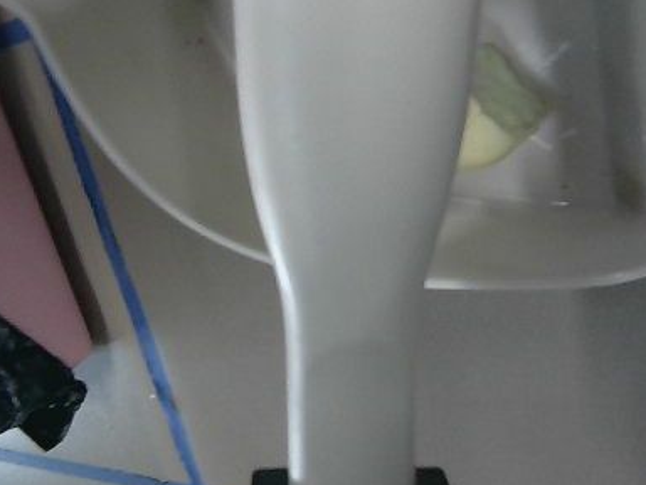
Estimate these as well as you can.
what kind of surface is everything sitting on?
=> it's a plain greyish surface with strips of blue tape on it.
Next: point (261, 182) or the point at (498, 110), which is closer to the camera? Reply in plain English.
=> Point (261, 182).
Am I right that point (24, 396) is closer to the camera than the point at (355, 167), or not? Write 1 for yes and 0 for no.
=> 0
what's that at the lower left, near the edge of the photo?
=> something black, shiny and crumpled-looking
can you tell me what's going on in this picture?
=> a gripper seems to be holding a pale grey-white handle in front of a whitish pan-like container with a green and yellow scrap in it, with a pink object and something shiny and black off to the left.
Point (392, 421) closer than point (227, 78)? Write 1 for yes and 0 for no.
=> 1
